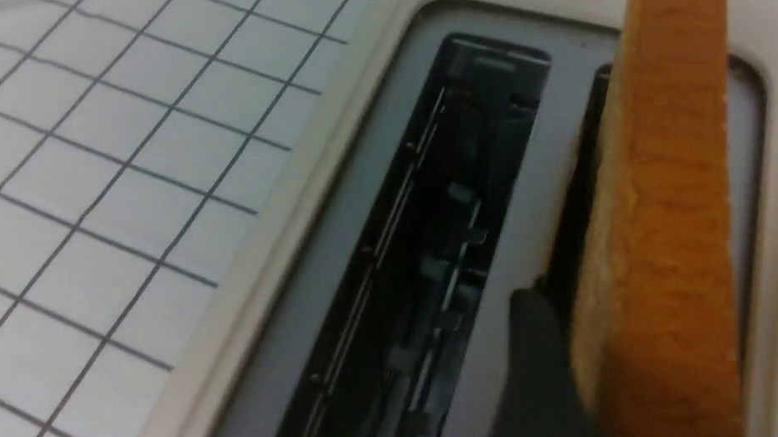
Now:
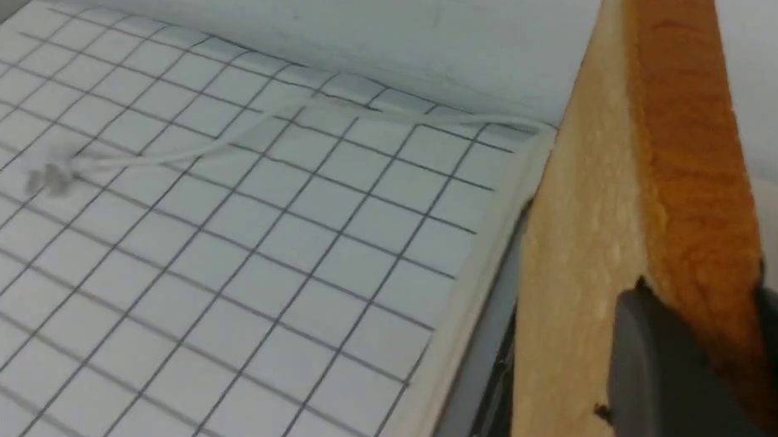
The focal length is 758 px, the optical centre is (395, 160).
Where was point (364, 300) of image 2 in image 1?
[198, 193]
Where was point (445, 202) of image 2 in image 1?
[311, 66]
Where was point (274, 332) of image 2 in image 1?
[73, 238]
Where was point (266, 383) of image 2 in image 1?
[58, 305]
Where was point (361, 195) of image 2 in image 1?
[203, 60]
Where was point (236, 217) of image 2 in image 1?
[26, 89]
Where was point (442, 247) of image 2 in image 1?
[307, 124]
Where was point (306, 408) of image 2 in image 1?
[111, 337]
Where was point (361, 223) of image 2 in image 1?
[201, 95]
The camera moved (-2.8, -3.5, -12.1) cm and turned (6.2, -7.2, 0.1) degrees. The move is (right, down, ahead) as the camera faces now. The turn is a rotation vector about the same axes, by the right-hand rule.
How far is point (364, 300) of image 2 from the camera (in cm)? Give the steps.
Match in image 1: (198, 193)
Lens distortion: small
Corrected for the turn = (198, 193) rotated by (-6.2, 7.2, -0.1) degrees = (296, 274)
Disparity in x = 296 - 364 = -68 px
Pixels from centre = 296 - 395 = -99 px
Depth = (focal length × move right - pixels from centre × move ahead) / disparity = (758 × (-2.8) - (-99) × (-12.1)) / (-68) = (-2122.4 - 1197.9) / (-68) = -3320.3 / (-68) = 48.8 cm
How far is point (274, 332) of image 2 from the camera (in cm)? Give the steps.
Match in image 1: (73, 238)
Lens distortion: small
Corrected for the turn = (73, 238) rotated by (-6.2, 7.2, -0.1) degrees = (176, 317)
Disparity in x = 176 - 274 = -98 px
Pixels from centre = 176 - 395 = -219 px
Depth = (focal length × move right - pixels from centre × move ahead) / disparity = (758 × (-2.8) - (-219) × (-12.1)) / (-98) = (-2122.4 - 2649.9) / (-98) = -4772.3 / (-98) = 48.7 cm
